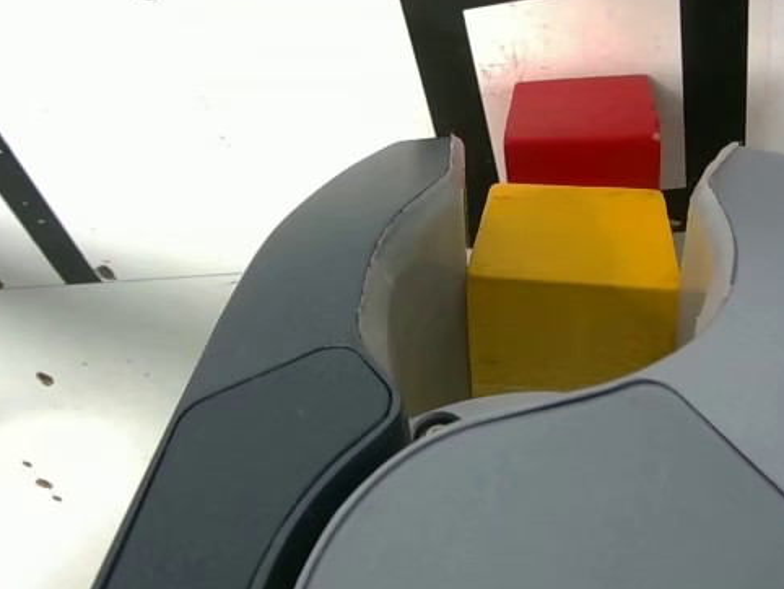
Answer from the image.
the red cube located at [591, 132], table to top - 4.0 centimetres
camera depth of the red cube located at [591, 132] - 16.4 centimetres
